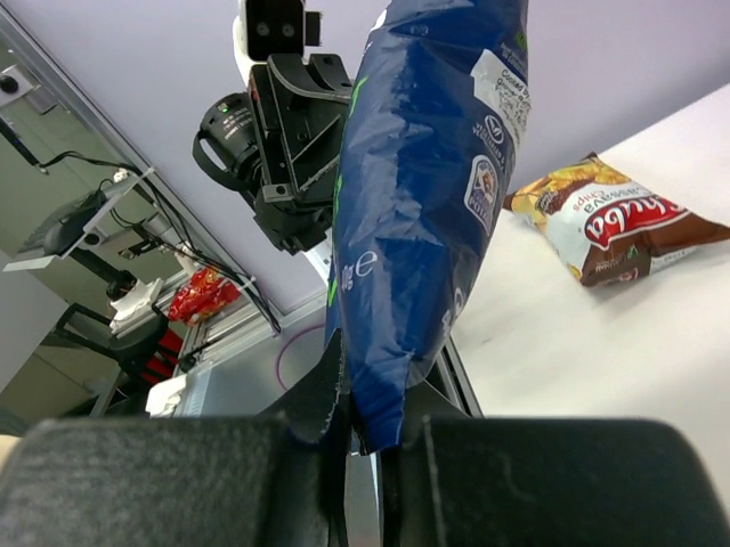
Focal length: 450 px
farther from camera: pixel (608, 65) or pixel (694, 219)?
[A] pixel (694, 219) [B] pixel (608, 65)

B

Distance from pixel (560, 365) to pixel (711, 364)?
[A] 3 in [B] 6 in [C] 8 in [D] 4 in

B

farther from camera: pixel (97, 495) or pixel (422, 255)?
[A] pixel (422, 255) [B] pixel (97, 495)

A

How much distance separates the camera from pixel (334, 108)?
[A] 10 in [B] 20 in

A

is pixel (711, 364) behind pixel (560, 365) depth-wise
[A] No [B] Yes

A

